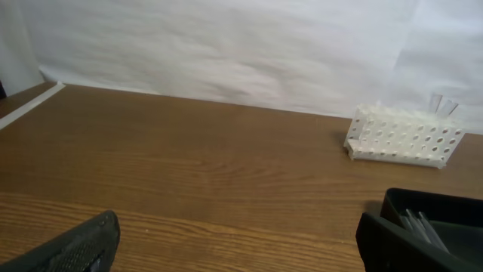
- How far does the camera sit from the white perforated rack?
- about 44.4 centimeters
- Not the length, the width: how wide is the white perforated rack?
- about 9.7 centimeters
